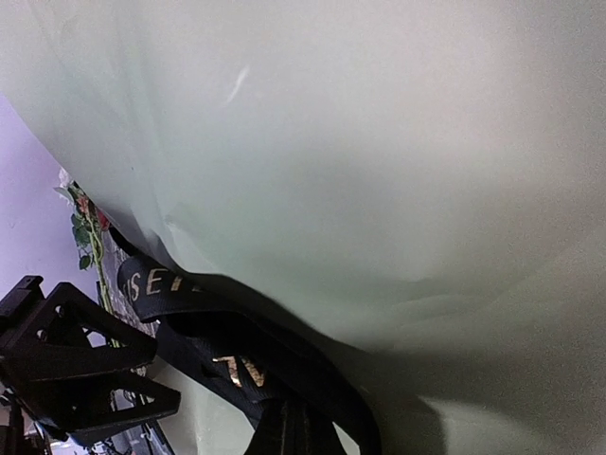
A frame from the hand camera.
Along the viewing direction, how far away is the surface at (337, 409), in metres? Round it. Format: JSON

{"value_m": 0.08}

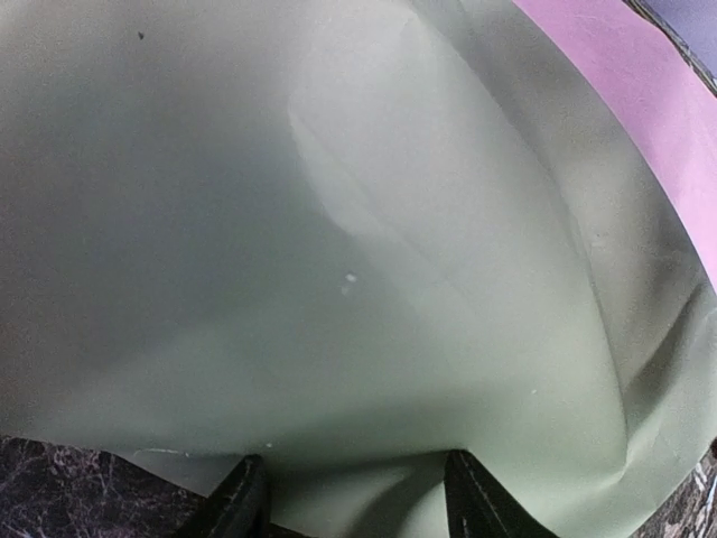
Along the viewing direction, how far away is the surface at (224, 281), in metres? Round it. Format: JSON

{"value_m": 0.10}

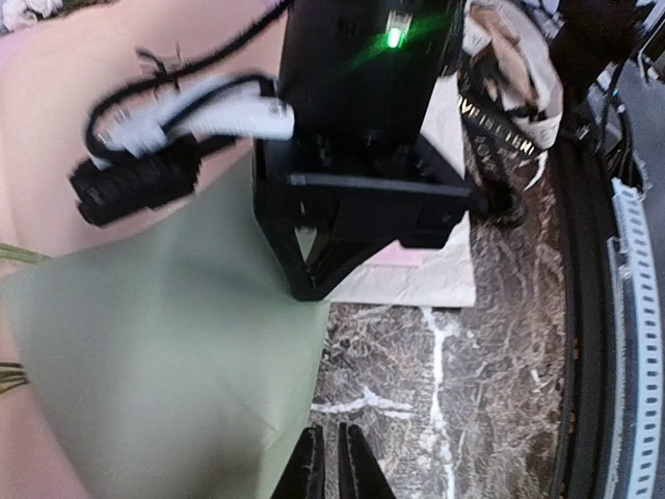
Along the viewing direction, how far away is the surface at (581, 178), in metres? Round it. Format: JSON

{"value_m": 0.26}

